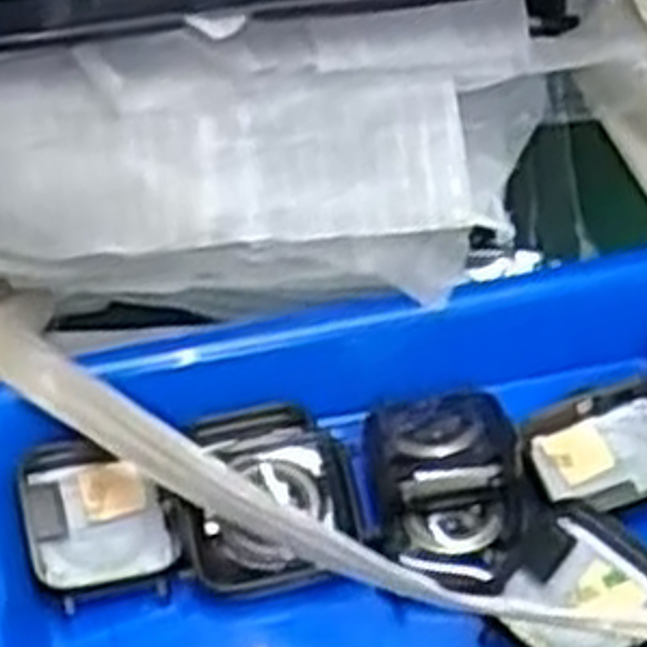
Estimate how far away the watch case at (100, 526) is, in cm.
38.3
